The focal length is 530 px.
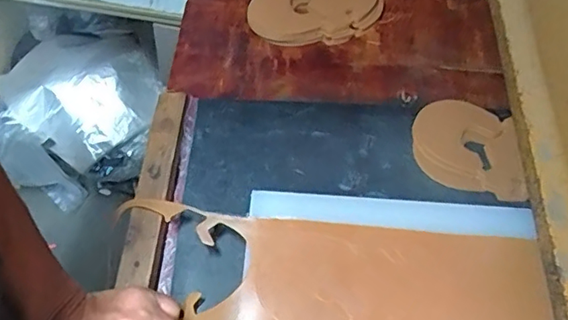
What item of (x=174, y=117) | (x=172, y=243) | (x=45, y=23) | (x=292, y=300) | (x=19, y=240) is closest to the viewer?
(x=19, y=240)

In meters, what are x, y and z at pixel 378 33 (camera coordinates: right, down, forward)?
(0.125, -0.168, 0.701)

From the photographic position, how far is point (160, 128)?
59.5cm

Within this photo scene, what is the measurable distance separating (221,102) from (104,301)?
26.7 centimetres

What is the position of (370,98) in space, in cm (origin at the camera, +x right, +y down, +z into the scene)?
(10.4, -7.4, 64.3)

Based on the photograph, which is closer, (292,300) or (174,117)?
(292,300)

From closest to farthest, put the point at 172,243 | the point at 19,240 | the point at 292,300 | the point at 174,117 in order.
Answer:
the point at 19,240, the point at 292,300, the point at 172,243, the point at 174,117

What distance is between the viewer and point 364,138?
61.2cm

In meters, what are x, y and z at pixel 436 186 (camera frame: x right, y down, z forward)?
(0.163, 0.028, 0.573)

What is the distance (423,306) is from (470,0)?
0.441 metres

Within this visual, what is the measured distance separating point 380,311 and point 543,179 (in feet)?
0.625

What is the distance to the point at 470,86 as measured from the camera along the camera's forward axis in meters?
0.648

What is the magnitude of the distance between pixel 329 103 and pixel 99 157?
822mm

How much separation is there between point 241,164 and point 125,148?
2.561 ft

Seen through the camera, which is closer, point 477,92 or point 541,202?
point 541,202

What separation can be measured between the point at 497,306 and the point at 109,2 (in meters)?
0.779

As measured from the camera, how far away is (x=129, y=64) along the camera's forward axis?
4.385 feet

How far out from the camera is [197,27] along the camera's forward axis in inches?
27.85

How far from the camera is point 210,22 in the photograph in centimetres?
71.0

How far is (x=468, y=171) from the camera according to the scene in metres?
0.584

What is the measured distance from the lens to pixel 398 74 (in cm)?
66.1

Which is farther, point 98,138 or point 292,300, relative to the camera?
point 98,138

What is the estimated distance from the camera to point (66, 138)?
1.278 m
